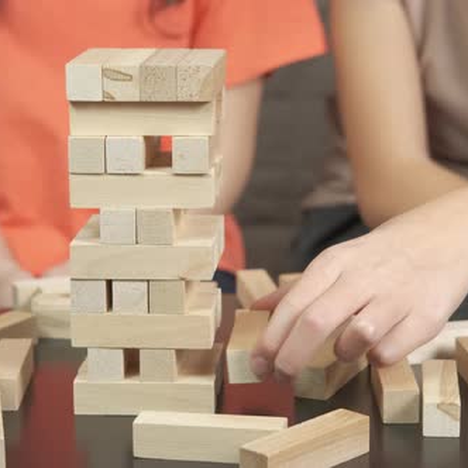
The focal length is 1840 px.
**Width across the jenga tower at x=145, y=227, please. Answer in centimeters.**
About 7.6 cm

**At what distance from the camera does the fallen wooden block at x=199, y=434 appear? Answer in centimeters.**
About 95.4 cm

**Which is larger when measured along its greatest length, the wooden block at x=151, y=257 or the jenga tower at x=145, y=227?**
The jenga tower

**At what distance from the camera does the wooden block at x=151, y=257 appear? Answer in centimeters.**
About 99.2 cm

**Along whichever side is longest, how long is the fallen wooden block at x=199, y=434? Answer in centimeters.**
About 7.9 cm

